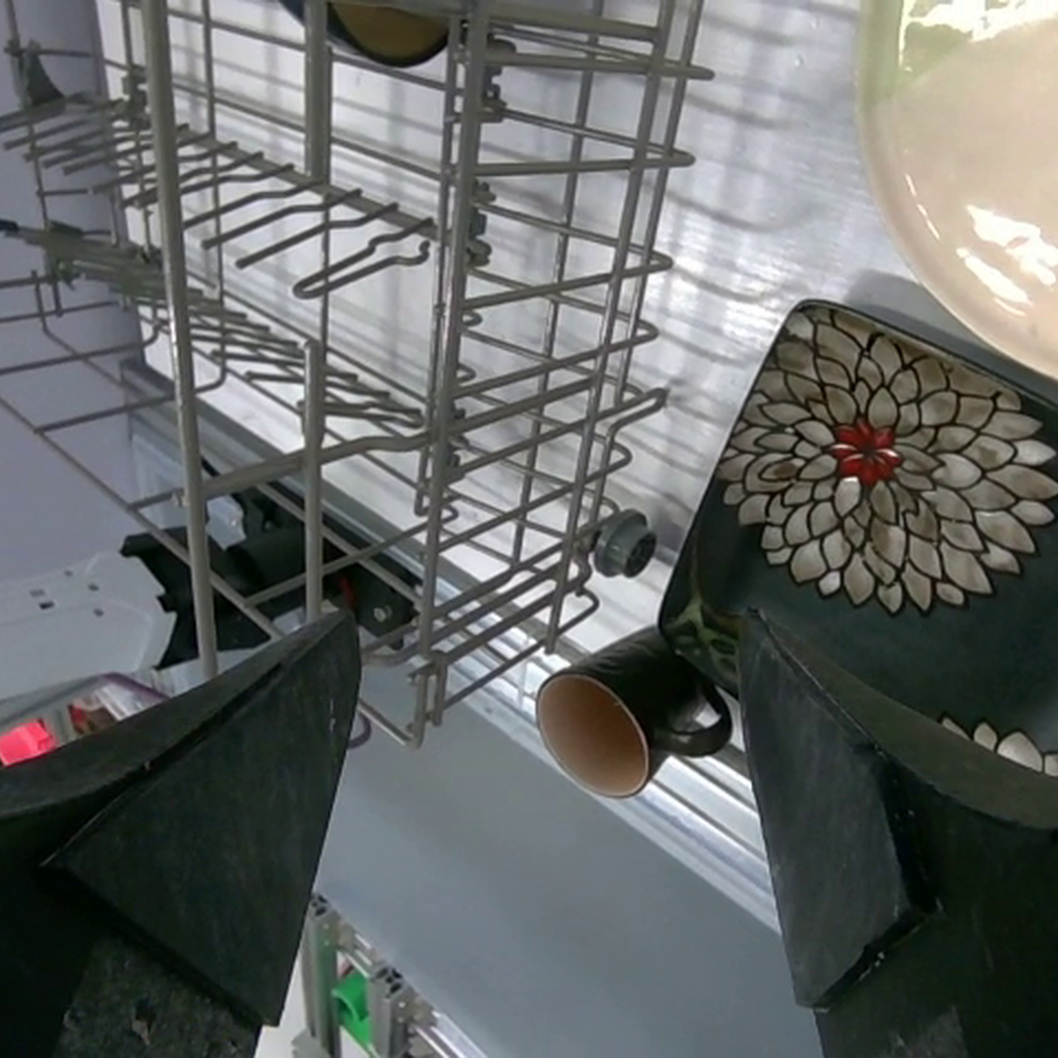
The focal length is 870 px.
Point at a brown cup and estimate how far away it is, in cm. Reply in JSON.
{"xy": [618, 710], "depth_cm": 40.6}
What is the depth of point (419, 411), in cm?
52.0
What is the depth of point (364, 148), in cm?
45.6
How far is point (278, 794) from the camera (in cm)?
10.9
